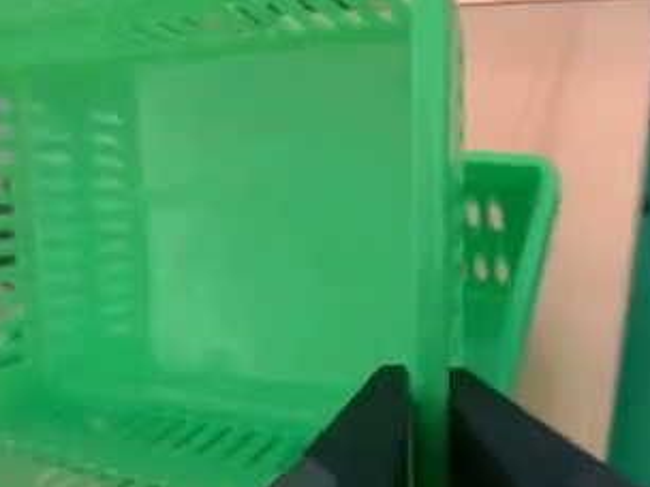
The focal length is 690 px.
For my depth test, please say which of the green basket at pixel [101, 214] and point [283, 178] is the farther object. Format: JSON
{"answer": "green basket at pixel [101, 214]"}

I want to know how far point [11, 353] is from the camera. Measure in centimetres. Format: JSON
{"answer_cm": 22.8}

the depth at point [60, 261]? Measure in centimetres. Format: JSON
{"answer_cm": 23.3}

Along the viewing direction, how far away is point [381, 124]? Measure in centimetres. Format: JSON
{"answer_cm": 18.2}

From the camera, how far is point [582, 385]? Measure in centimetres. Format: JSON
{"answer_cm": 19.9}

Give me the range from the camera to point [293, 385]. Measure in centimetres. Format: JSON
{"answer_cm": 19.8}

